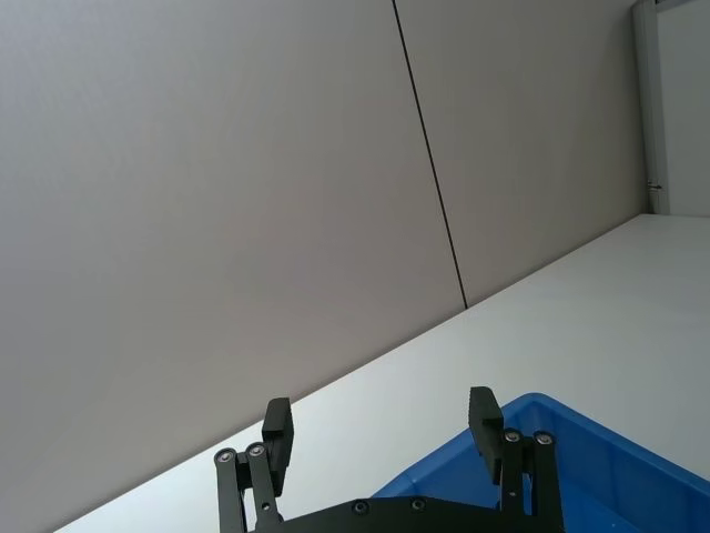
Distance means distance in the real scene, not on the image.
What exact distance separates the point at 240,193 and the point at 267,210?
37 mm

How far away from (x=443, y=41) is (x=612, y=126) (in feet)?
1.255

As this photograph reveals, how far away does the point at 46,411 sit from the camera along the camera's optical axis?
1.423ft

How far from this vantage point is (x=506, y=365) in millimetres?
503

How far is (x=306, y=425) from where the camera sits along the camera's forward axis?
498 millimetres

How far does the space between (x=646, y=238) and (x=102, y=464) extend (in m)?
0.839

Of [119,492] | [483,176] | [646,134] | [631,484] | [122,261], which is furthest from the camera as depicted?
[646,134]

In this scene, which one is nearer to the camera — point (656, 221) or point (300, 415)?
point (300, 415)

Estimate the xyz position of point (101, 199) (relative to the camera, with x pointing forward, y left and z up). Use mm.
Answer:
(431, 254, 60)

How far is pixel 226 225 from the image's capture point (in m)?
0.490

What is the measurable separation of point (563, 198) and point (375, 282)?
0.377 metres

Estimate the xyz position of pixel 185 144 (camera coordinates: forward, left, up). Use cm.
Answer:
(46.0, 18.1, 12.1)

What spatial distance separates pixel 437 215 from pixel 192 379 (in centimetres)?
38.1

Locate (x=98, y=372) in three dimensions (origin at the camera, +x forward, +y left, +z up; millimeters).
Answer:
(450, 269, -117)

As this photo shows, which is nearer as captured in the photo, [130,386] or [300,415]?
[130,386]

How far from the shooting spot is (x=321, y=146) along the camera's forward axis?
0.528m

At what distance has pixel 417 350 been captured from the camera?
58.3 cm

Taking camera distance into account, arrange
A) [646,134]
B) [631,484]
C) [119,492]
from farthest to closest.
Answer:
[646,134]
[119,492]
[631,484]

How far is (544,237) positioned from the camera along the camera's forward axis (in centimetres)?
72.6

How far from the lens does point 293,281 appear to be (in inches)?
21.09

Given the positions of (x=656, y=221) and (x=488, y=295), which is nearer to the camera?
(x=488, y=295)

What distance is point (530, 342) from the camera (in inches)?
20.99

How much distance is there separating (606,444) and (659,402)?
14.9cm
